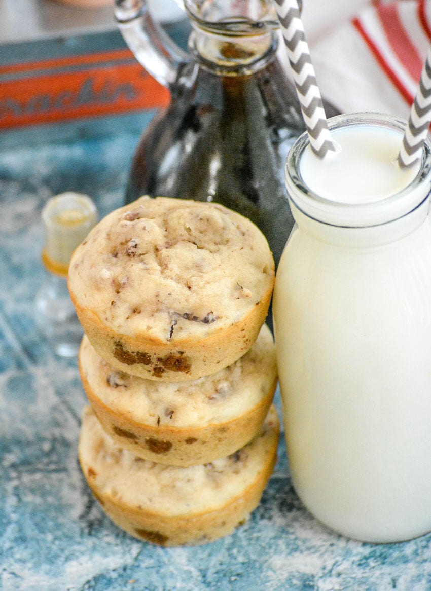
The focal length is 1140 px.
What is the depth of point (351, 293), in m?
0.368
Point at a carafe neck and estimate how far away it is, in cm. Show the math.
Position in the image: (232, 50)
Edges: (188, 47), (275, 53)
Size in the image = √((275 - 188)² + (53 - 47)²) = 87 px
Actual size ≈ 3.4 cm
Distance = focal length × actual size / size in the image = 1140 × 3.4 / 87 = 44.6 cm
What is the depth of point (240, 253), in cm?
39.3
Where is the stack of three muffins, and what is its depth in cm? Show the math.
Position in the image: (175, 367)
Edges: (171, 199), (182, 542)
Size in the image = √((182 - 171)² + (542 - 199)²) = 343 px
Actual size ≈ 12.0 cm
Distance = focal length × actual size / size in the image = 1140 × 12.0 / 343 = 39.9 cm
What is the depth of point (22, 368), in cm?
52.2
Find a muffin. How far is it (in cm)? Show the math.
Position in the image: (171, 287)
Edges: (72, 295), (273, 278)
Size in the image = √((273 - 72)² + (295 - 278)²) = 202 px
Actual size ≈ 6.8 cm
Distance = focal length × actual size / size in the image = 1140 × 6.8 / 202 = 38.4 cm
